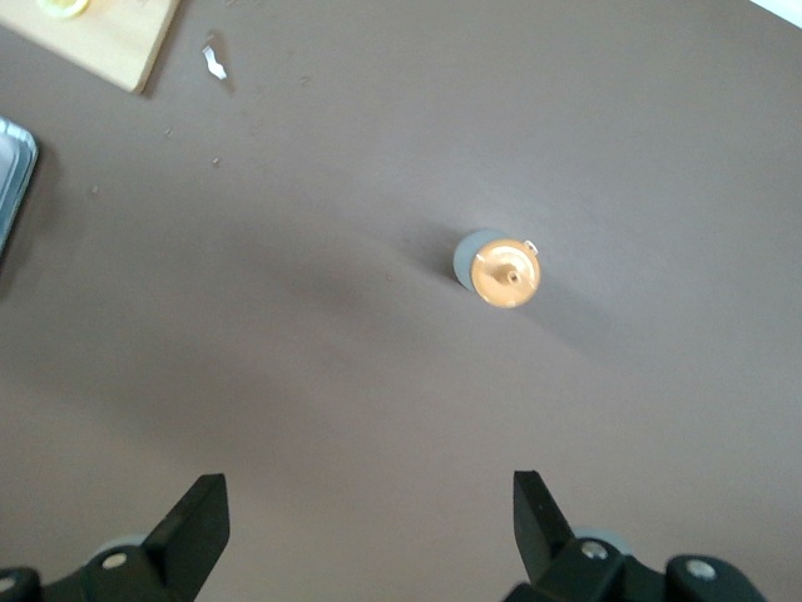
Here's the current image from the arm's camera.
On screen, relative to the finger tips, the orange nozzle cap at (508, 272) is higher.
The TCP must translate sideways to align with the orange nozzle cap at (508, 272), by 3.7 in right.
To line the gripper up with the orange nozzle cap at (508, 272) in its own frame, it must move 2.3 in up.
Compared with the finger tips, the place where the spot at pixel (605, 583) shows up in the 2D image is lower.
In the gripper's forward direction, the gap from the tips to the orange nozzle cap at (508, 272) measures 8.7 in.
